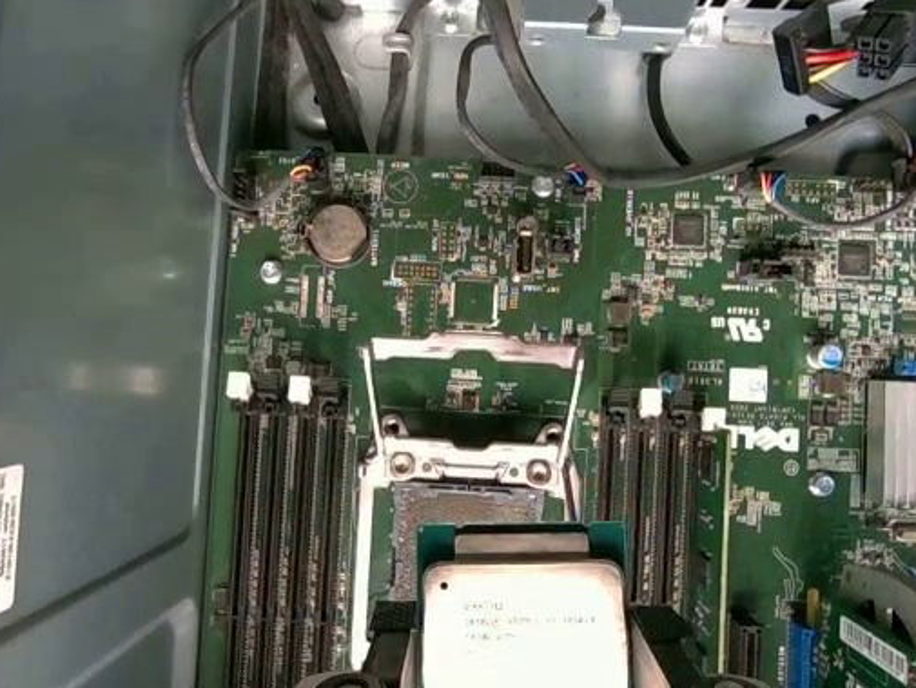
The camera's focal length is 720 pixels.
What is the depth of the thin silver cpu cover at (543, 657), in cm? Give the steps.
Real span ≈ 3.7 cm
Edges: (423, 657), (626, 657)
Span in pixels = 626 - 423 = 203 px
Depth = focal length × real span / span in pixels = 720 × 3.7 / 203 = 13.1 cm
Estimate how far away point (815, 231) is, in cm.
25.0
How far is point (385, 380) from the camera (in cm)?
25.1
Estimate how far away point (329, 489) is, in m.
0.25
